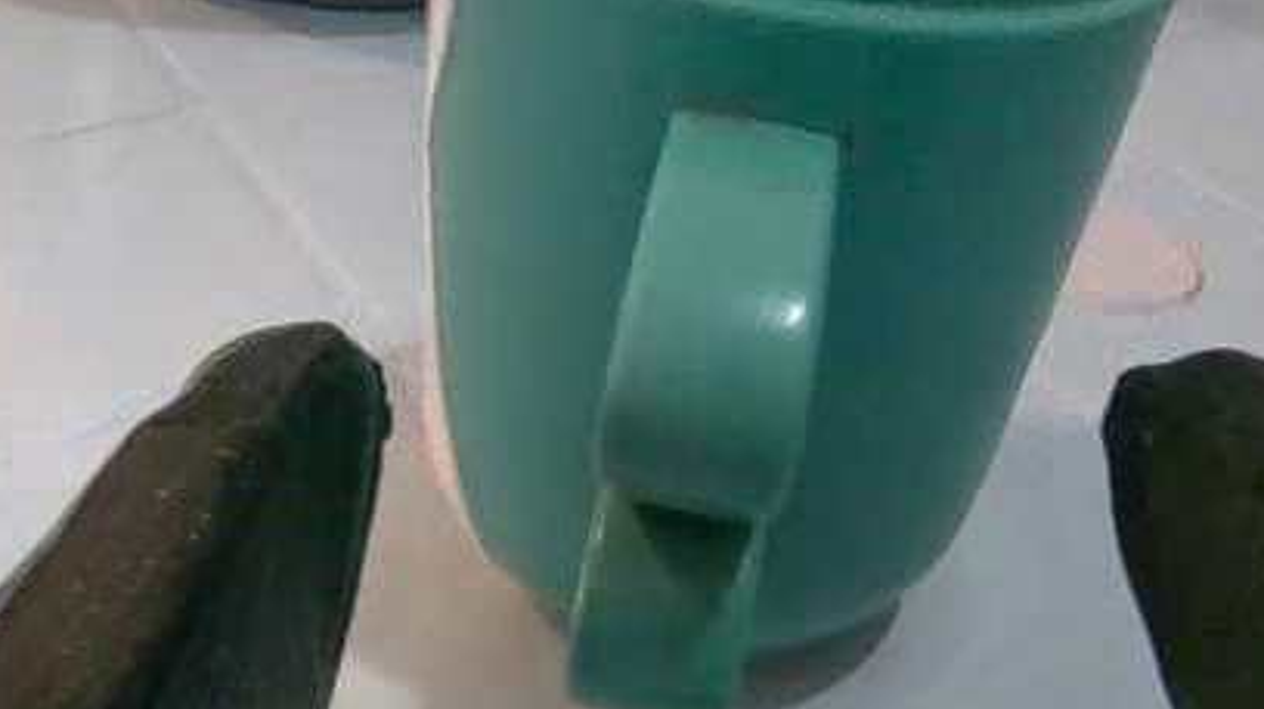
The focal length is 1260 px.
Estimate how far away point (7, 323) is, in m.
0.217
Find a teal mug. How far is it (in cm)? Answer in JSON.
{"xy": [782, 78], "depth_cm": 10.5}
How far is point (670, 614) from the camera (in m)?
0.102
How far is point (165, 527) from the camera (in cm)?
6.8
